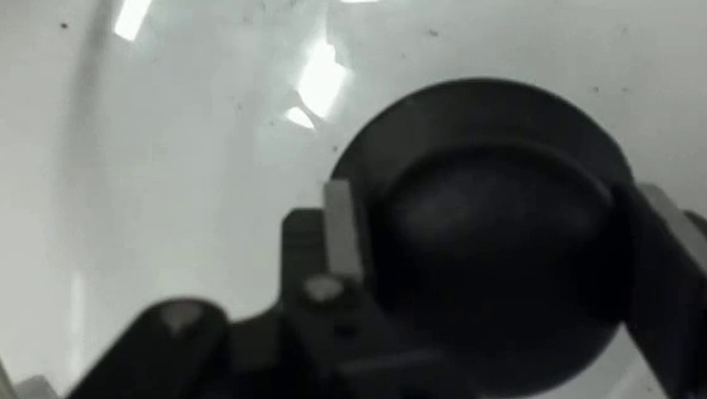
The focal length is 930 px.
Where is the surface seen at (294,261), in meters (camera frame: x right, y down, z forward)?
(-0.009, 0.009, 0.141)

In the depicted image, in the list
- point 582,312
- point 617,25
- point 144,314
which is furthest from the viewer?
point 617,25

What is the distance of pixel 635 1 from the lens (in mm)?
279

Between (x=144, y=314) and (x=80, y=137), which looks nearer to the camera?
(x=144, y=314)

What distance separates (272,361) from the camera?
0.120 meters

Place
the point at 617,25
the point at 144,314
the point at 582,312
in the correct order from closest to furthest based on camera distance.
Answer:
the point at 144,314 < the point at 582,312 < the point at 617,25

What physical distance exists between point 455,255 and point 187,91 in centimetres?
15.0

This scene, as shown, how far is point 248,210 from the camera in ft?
0.988

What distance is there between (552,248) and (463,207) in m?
0.017

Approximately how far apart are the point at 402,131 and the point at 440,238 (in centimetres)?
2.6

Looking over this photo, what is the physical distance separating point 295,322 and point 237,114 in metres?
0.178

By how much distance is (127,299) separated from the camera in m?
0.312

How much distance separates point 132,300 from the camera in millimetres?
312

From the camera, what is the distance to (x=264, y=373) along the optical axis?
118 millimetres

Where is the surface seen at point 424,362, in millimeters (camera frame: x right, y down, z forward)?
(8, 18, 105)

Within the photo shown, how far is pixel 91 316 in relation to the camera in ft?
1.032

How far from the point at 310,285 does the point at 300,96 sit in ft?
0.549

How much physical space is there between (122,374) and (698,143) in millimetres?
230

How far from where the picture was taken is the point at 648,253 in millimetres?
155

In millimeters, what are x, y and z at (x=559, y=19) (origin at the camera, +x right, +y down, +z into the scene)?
(62, -55, 281)

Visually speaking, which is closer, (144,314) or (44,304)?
(144,314)

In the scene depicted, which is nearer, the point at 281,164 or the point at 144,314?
the point at 144,314

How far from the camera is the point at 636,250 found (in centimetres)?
16.1
